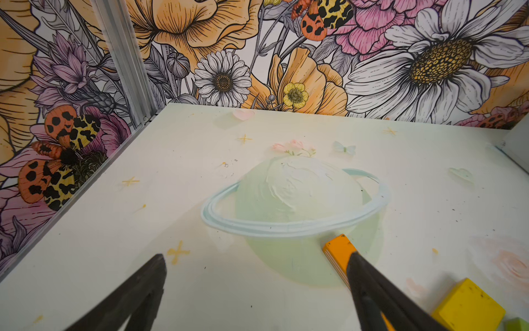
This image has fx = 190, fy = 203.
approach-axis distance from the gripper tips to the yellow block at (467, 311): 28 mm
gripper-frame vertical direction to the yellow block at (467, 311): down
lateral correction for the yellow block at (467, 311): right
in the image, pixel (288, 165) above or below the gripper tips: above
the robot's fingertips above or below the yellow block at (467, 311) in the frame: above
